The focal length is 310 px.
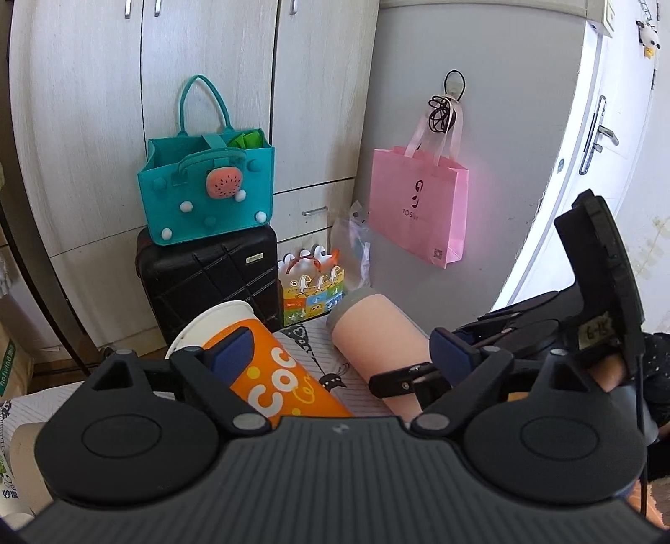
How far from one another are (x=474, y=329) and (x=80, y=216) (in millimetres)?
855

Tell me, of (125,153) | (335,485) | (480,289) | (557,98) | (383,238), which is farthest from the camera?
(383,238)

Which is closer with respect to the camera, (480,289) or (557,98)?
(557,98)

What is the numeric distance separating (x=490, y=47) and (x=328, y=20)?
17.90 inches

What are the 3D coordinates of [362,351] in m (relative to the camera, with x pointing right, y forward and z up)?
(0.018, 0.237, -0.072)

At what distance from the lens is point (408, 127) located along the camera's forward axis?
0.859 meters

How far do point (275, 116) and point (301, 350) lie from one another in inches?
28.46

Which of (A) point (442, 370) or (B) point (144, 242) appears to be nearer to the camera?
(A) point (442, 370)

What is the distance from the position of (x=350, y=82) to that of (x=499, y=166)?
0.535m

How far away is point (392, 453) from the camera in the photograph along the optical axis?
5.0cm

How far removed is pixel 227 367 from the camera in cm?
11.3

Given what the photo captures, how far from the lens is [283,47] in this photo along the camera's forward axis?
68.6cm

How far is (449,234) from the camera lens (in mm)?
733

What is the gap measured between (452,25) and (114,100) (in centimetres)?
85.7

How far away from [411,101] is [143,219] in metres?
0.825

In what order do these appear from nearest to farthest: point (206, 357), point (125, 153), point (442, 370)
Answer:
point (206, 357) < point (442, 370) < point (125, 153)

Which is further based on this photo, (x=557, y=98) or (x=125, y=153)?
(x=125, y=153)

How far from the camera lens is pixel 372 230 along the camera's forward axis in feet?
3.544

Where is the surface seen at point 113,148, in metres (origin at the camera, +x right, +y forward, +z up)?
(-0.535, 0.567, 0.264)

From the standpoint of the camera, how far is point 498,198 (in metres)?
0.666

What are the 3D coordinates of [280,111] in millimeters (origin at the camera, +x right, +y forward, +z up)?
(-163, 800, 413)

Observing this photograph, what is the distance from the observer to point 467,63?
2.047 feet

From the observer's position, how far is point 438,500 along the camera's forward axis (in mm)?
38
